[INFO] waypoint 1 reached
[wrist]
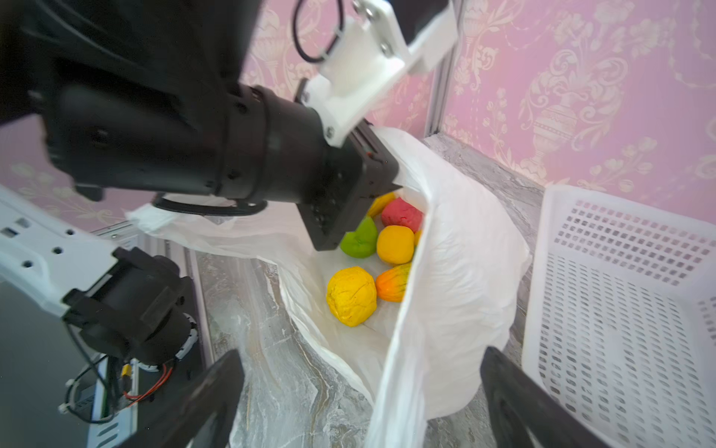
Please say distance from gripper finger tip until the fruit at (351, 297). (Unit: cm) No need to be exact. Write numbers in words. twenty-four centimetres
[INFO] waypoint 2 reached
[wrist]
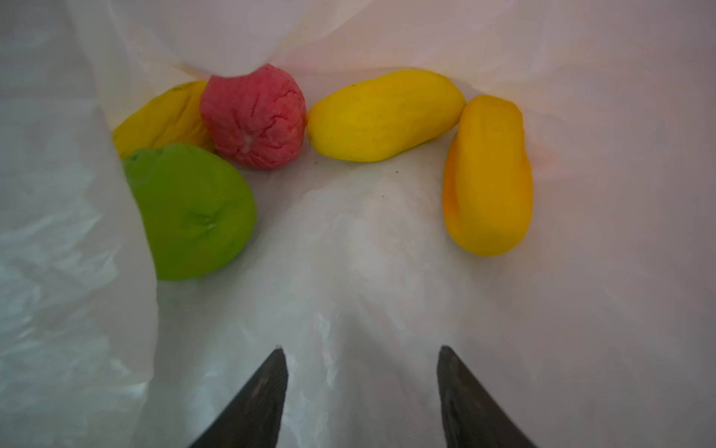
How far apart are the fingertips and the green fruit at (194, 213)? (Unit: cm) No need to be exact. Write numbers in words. eleven centimetres
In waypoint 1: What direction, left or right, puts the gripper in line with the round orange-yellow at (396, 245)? right
